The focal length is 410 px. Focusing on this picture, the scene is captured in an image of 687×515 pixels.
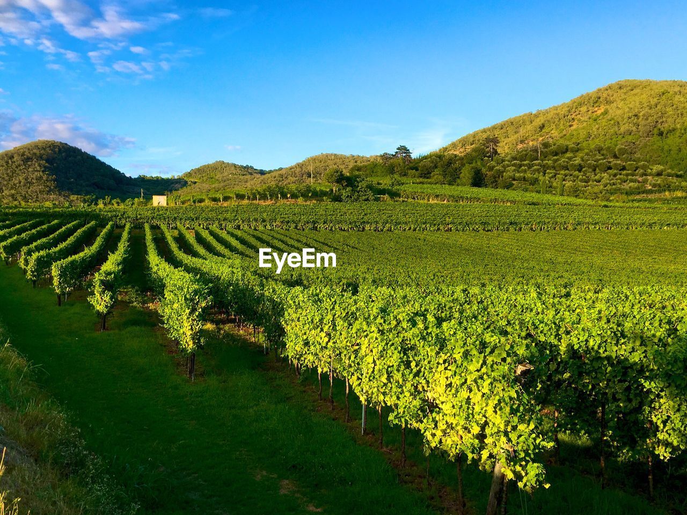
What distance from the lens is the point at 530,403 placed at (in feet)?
26.5

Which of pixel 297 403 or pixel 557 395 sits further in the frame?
pixel 297 403

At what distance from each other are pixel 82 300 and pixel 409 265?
89.1 ft

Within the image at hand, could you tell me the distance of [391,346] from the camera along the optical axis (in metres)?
10.7

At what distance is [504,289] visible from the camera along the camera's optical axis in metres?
24.7

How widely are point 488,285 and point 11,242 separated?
48208mm

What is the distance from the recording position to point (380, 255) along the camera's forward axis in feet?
163

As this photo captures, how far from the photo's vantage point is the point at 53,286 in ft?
93.2

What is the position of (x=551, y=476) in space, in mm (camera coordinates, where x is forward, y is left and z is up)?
(9695, -4966, -5235)

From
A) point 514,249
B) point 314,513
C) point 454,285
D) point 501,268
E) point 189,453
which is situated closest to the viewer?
point 314,513

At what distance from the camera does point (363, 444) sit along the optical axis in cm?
1175

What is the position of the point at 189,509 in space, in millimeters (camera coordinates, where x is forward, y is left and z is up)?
(8508, 3233, -5280)

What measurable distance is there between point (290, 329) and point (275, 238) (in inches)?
1923

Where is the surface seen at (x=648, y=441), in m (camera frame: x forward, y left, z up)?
(8.91, -6.69, -4.04)

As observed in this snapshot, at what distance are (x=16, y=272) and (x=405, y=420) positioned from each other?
43454 millimetres

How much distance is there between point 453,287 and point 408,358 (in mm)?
15206

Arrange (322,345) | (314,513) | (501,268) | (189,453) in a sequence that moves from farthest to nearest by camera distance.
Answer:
1. (501,268)
2. (322,345)
3. (189,453)
4. (314,513)

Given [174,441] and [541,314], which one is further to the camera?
[541,314]

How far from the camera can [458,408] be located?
8.25 meters

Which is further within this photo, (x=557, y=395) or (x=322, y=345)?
(x=322, y=345)

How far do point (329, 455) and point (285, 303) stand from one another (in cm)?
780

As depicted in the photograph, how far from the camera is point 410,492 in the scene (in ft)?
30.2

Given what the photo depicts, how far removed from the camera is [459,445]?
826cm
